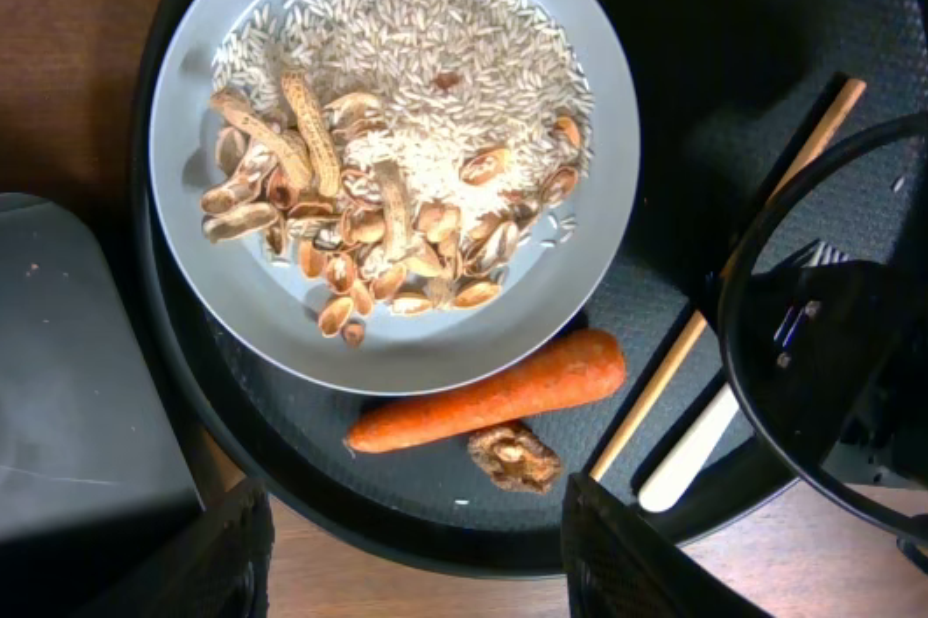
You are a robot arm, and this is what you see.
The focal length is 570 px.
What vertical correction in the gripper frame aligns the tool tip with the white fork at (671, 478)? It's 5.7 in down.
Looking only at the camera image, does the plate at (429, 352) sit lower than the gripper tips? No.
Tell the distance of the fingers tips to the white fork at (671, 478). That's about 10.0 in.
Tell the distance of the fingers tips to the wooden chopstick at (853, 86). That's about 10.6 in.
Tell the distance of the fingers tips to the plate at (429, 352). That's about 6.5 in.
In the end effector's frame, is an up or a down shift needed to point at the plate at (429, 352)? It's down in the gripper's frame.
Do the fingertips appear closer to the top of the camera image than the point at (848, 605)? Yes.
